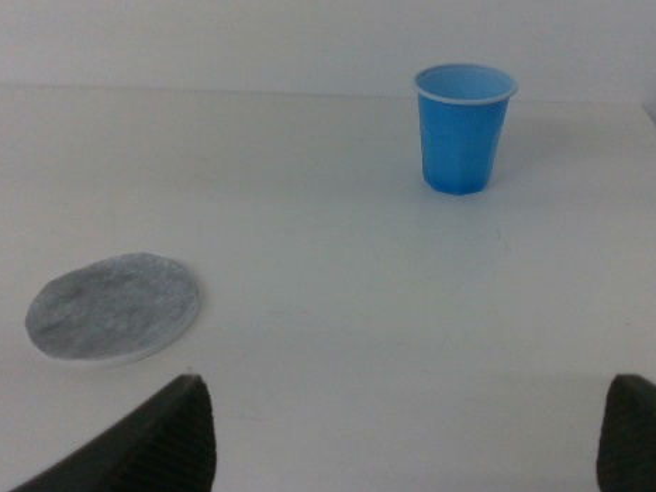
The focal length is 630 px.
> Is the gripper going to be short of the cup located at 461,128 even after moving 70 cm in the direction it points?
no
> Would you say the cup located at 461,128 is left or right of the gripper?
right
